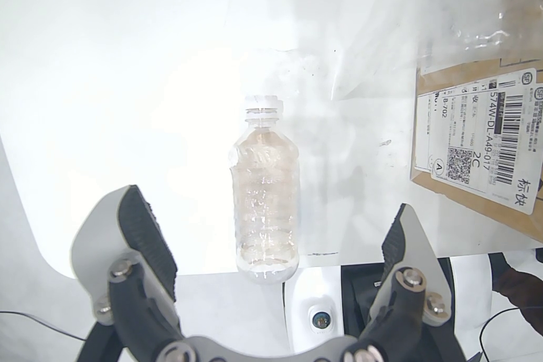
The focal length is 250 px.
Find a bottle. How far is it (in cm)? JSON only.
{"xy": [264, 157], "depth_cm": 23.6}
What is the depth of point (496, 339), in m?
1.142
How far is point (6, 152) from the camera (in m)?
0.270
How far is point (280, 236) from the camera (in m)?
0.259
